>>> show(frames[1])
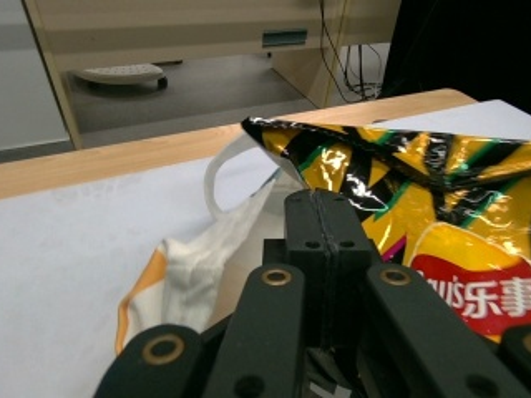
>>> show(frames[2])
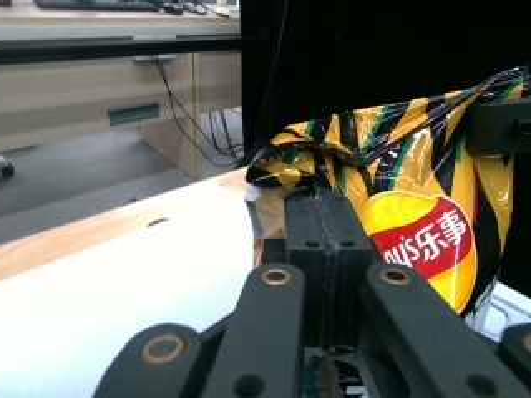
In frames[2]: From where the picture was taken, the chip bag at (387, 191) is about 0.161 m away.
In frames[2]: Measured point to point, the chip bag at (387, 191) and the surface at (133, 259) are 0.341 m apart.
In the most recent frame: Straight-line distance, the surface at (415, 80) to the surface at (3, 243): 1.544 m.
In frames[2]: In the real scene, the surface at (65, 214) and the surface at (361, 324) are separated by 1.620 m, point to point.
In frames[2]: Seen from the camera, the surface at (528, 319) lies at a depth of 0.354 m.
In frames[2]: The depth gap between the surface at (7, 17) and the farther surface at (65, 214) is 0.393 m.
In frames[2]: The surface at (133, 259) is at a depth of 0.421 m.
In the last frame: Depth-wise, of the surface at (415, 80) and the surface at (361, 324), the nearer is the surface at (361, 324).
